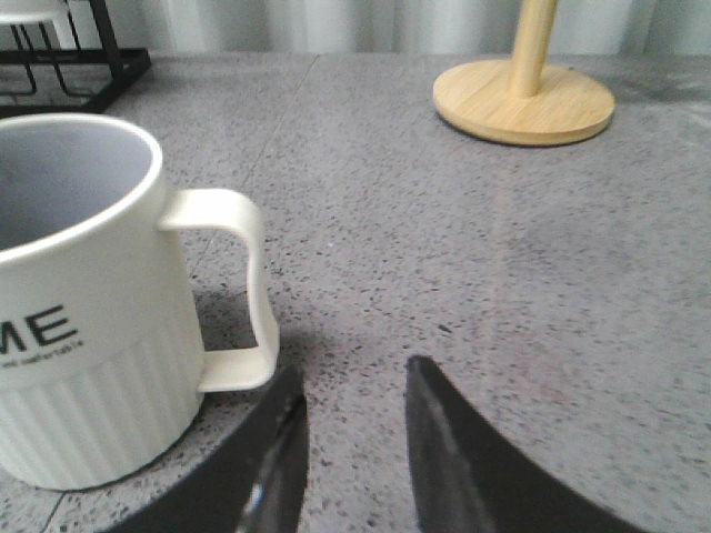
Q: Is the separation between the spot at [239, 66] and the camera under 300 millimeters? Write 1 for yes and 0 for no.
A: 0
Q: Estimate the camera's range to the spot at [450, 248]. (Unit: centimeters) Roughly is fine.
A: 27 centimeters
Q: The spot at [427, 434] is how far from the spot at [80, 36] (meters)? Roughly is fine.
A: 0.55 meters
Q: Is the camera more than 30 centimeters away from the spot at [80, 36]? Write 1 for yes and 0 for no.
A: 1
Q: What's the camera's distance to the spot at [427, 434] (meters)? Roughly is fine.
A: 0.09 meters
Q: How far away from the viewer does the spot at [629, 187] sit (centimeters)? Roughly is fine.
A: 32 centimeters
